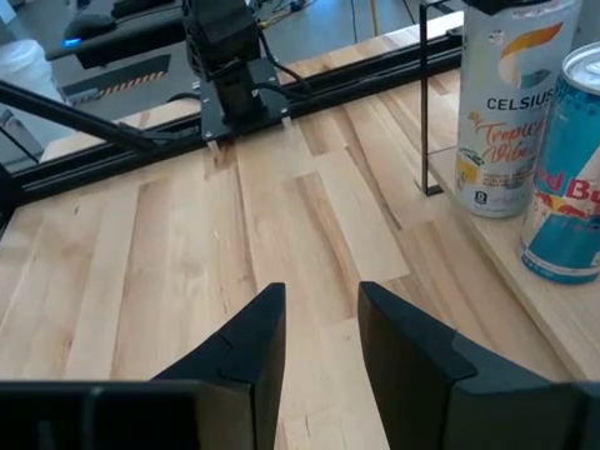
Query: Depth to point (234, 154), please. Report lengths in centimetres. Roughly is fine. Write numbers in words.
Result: Fifty-four centimetres
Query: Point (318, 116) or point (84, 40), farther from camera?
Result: Point (84, 40)
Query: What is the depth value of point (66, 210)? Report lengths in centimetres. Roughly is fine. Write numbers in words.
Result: Fifty-four centimetres
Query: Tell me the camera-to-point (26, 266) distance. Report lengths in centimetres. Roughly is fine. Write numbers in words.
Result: Forty-seven centimetres
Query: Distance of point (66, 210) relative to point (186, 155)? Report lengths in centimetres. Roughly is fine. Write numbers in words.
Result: Eighteen centimetres
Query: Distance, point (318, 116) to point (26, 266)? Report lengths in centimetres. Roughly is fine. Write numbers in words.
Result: Forty-two centimetres
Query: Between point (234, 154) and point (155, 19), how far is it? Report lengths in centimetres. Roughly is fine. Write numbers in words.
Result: Fifty-five centimetres
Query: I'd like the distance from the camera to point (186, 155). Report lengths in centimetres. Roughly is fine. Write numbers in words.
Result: Fifty-seven centimetres
